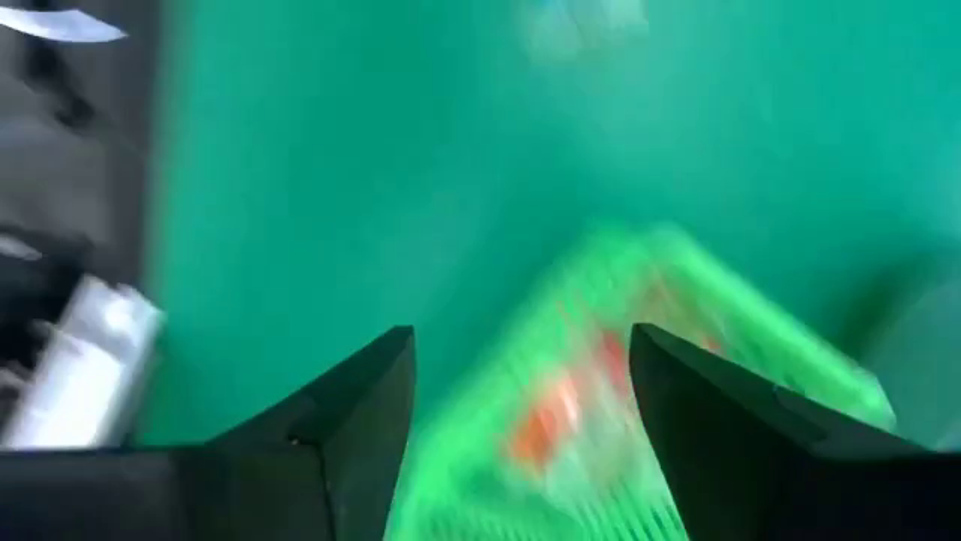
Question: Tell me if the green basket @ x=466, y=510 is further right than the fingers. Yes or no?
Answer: No.

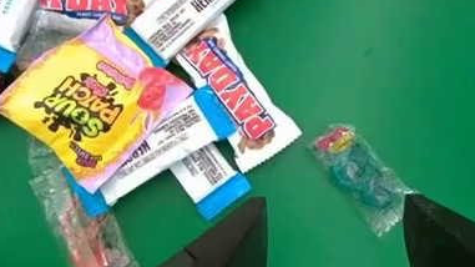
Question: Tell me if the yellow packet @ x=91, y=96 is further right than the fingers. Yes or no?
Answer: No.

